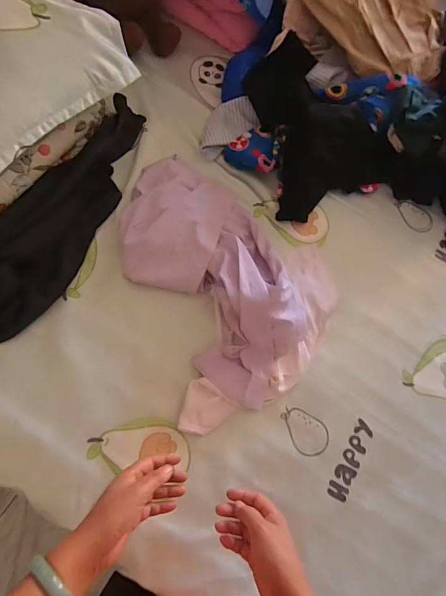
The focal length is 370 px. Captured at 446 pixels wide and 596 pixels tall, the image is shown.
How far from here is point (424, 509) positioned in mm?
777

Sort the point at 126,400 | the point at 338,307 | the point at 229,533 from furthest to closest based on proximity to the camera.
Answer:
the point at 338,307, the point at 126,400, the point at 229,533

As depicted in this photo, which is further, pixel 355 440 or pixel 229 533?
pixel 355 440

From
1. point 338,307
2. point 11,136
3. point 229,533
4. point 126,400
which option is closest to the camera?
point 229,533

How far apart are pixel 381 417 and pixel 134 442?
20.36 inches

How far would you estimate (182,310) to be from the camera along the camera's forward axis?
0.78 meters

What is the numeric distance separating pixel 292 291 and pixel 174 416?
33.9 centimetres

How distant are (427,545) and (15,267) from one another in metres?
0.99

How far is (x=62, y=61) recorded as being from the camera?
656mm

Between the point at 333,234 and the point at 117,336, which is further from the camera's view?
the point at 333,234

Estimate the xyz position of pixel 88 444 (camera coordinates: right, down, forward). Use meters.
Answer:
(-0.249, 0.270, 0.689)

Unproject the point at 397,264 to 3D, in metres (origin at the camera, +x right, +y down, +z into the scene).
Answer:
(0.430, -0.083, 0.917)

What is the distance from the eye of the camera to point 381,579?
28.36 inches

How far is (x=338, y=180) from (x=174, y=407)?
65.7 centimetres

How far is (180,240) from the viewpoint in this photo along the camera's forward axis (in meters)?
0.77

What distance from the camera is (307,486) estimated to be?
73.6 centimetres

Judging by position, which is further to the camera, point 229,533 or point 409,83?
point 409,83

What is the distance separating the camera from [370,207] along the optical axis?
955 millimetres

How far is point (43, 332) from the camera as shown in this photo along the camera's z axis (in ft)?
2.37

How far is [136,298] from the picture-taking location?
0.78 metres

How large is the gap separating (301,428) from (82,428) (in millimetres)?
429

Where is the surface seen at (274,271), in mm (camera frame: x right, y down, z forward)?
(109, -55, 785)

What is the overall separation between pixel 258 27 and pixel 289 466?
3.366 ft
